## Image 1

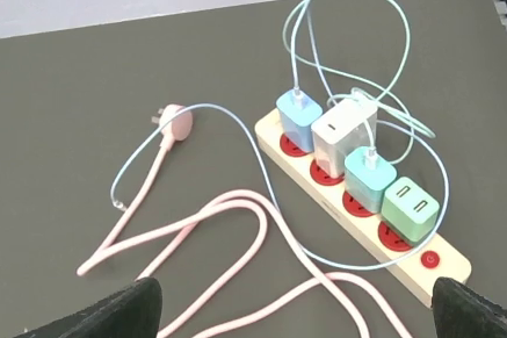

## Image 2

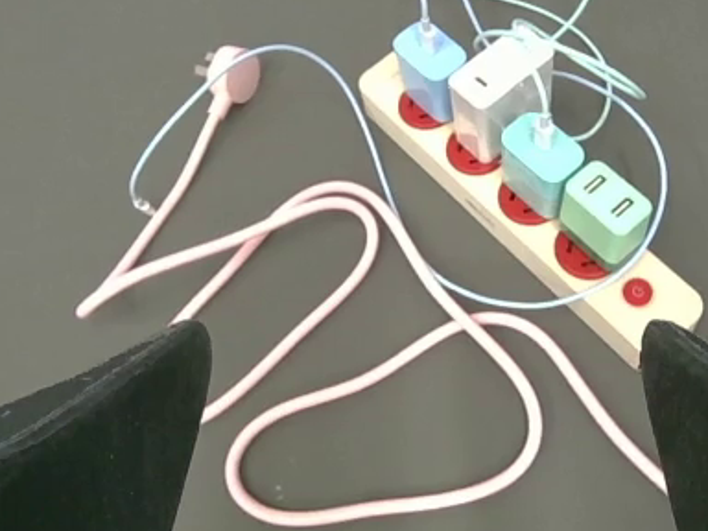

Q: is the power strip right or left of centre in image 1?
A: Right.
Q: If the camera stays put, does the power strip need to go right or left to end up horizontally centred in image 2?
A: Left.
